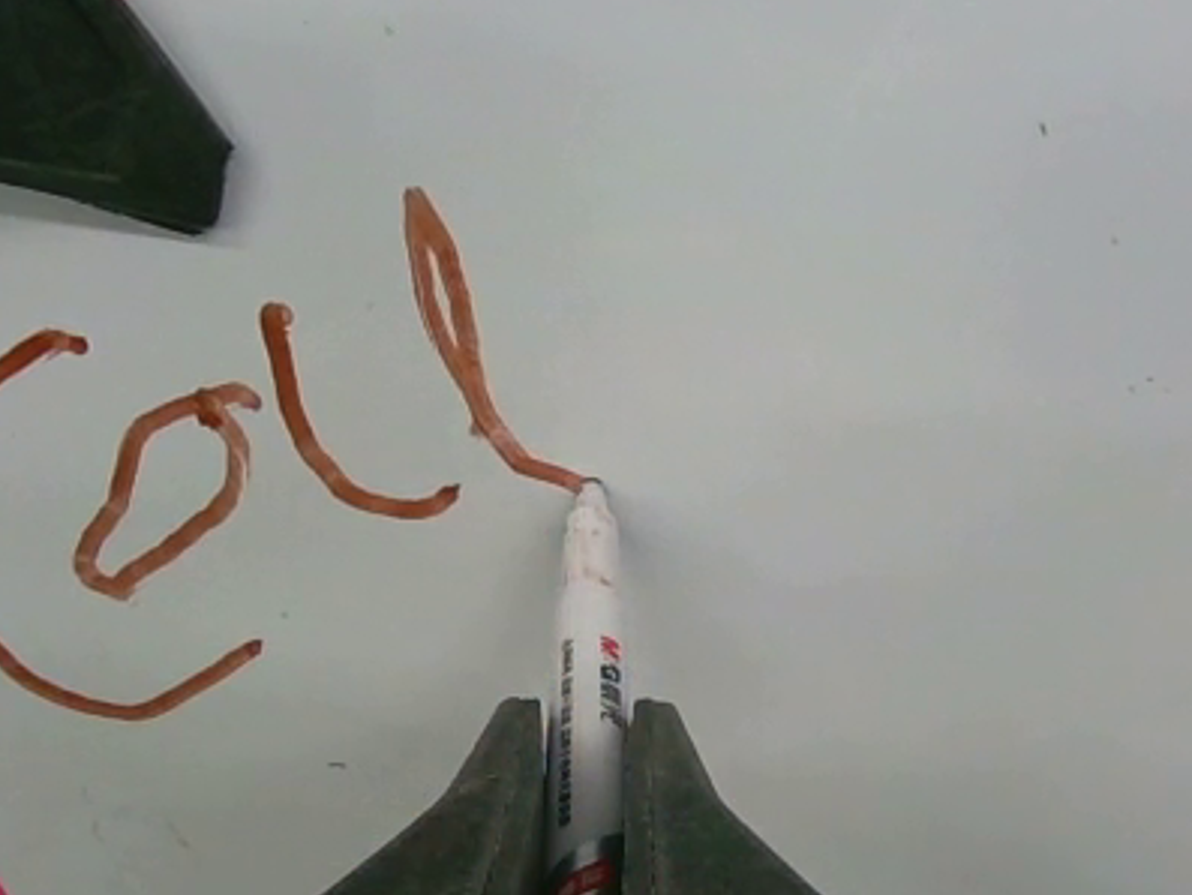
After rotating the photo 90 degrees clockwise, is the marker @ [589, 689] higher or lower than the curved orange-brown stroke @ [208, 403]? lower
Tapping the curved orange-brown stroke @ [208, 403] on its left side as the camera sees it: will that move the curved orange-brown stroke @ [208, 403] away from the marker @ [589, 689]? no
